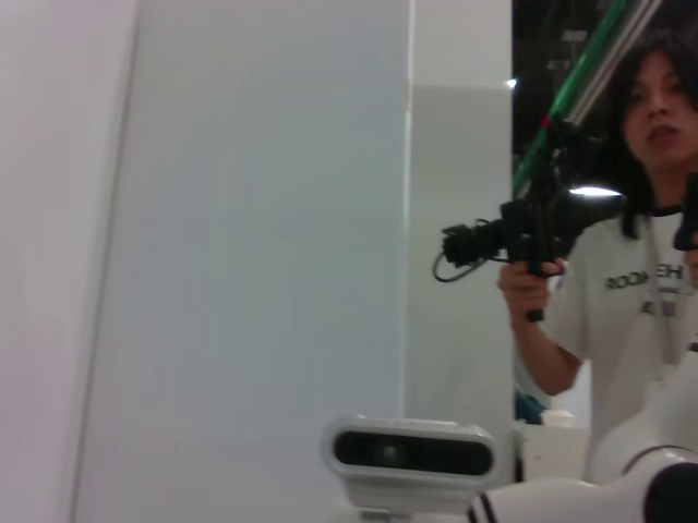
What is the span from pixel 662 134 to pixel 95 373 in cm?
88.9

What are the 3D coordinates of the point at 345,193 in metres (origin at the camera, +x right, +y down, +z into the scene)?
(0.004, -0.089, 0.828)

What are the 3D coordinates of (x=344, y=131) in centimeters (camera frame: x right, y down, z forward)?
(0.3, -16.8, 83.9)

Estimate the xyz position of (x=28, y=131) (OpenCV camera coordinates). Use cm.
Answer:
(-30.8, -13.1, 66.1)

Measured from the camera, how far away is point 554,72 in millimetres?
4311

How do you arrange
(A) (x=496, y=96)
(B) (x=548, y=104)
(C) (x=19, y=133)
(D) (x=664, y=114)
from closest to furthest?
(C) (x=19, y=133)
(D) (x=664, y=114)
(A) (x=496, y=96)
(B) (x=548, y=104)

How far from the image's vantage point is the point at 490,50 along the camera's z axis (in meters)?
1.85

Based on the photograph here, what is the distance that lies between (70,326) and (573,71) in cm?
366.7

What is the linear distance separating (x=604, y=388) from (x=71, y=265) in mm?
857

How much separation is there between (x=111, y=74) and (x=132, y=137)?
7.9cm

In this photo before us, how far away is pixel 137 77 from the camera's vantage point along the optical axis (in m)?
0.86

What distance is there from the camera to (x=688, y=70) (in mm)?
1002

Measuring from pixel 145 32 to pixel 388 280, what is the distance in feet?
1.48

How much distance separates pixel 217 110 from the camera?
0.85 metres

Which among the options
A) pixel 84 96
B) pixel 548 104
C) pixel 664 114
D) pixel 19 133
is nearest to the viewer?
pixel 19 133

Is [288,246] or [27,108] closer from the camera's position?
[27,108]

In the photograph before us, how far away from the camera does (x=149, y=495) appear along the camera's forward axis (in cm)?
78.6

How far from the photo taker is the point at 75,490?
2.592ft

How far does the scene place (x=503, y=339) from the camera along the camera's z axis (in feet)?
5.65

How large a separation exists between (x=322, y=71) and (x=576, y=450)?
128.5 cm

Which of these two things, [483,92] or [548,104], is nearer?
[483,92]

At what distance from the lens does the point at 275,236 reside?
32.46 inches

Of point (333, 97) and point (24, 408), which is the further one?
point (333, 97)
